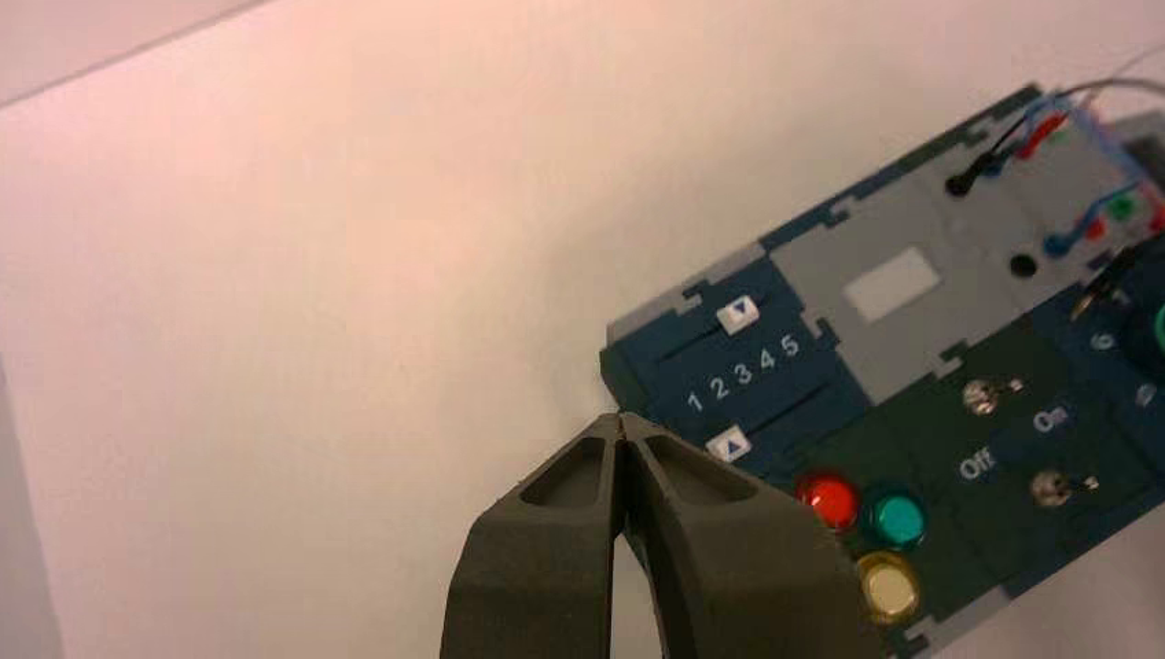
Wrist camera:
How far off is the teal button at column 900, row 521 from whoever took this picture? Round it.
roughly 29 cm

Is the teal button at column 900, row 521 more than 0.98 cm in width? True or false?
true

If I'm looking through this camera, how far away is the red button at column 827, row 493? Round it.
roughly 29 cm

